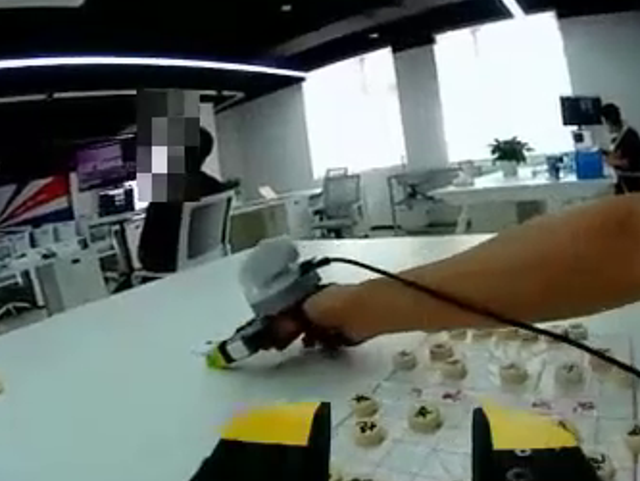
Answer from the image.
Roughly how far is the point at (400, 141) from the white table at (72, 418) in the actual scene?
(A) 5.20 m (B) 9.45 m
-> (A) 5.20 m
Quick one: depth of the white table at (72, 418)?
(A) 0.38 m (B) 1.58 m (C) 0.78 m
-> (A) 0.38 m
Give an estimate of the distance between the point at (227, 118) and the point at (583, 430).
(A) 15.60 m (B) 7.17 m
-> (B) 7.17 m
